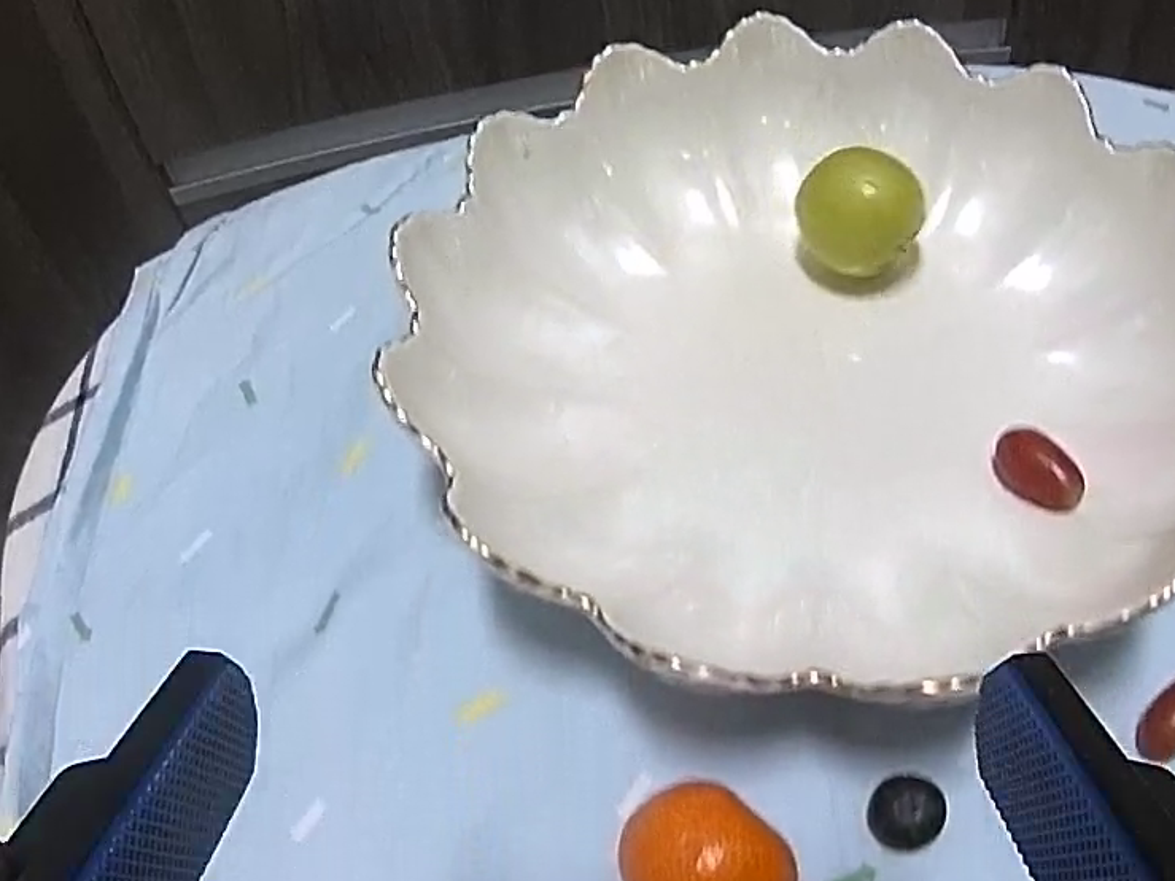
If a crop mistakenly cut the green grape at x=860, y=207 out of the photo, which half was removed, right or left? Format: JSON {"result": "right"}
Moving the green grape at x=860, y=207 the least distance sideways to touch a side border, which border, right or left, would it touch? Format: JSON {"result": "right"}
